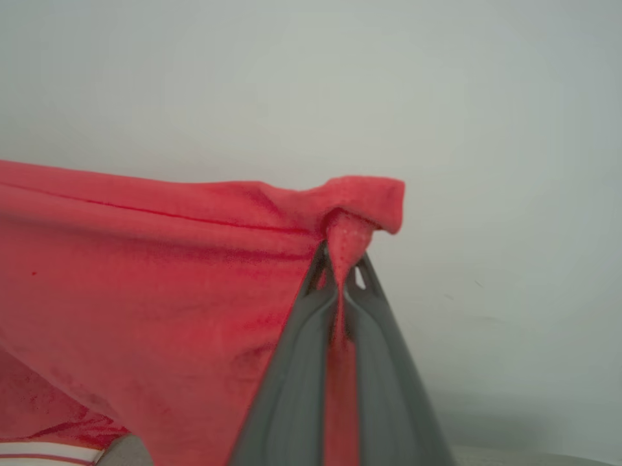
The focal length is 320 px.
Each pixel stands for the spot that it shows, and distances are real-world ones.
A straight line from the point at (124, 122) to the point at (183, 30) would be 0.097 metres long.
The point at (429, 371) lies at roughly 0.400 metres from the camera.
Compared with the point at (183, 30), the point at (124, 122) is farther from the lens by 0.045 metres.
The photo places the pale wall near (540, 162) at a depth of 0.244 metres.
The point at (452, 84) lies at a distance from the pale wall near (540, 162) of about 0.102 metres.
